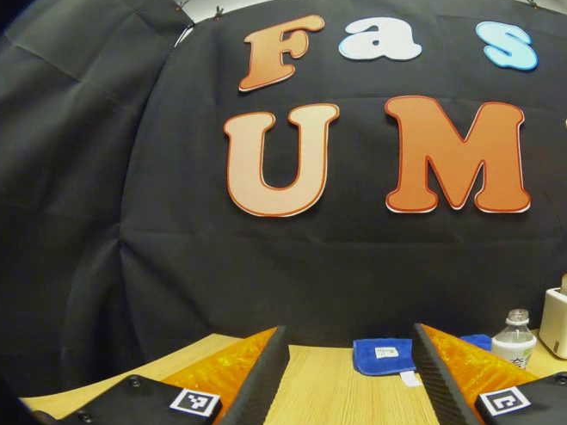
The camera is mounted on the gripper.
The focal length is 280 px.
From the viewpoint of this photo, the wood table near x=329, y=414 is 35.0 centimetres away.
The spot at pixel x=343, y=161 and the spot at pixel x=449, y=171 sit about 25.4 centimetres from each other.
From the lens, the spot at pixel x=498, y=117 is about 49.0 centimetres away.
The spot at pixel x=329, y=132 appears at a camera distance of 63.3 centimetres.
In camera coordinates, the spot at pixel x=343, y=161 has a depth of 62.6 centimetres.
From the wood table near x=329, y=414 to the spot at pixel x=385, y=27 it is 107.0 centimetres.
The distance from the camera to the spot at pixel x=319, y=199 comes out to 64.4 centimetres.
